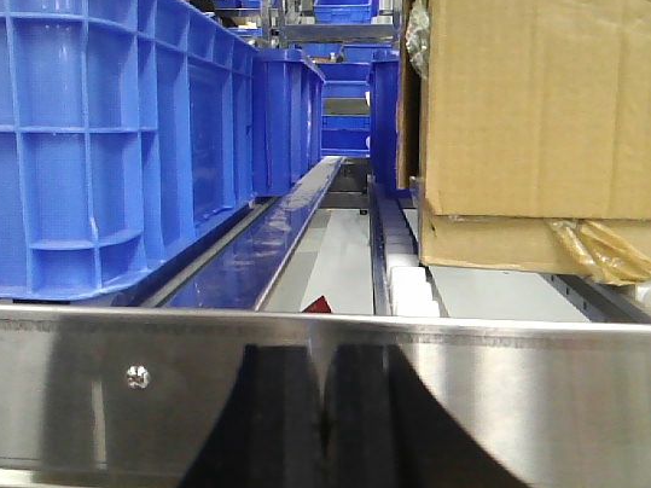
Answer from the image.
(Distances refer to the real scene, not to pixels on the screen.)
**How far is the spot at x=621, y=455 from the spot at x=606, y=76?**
0.218 m

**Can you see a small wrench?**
no

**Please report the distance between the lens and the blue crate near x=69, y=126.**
0.275 m

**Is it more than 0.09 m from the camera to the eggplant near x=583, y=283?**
I don't see any eggplant in this image.

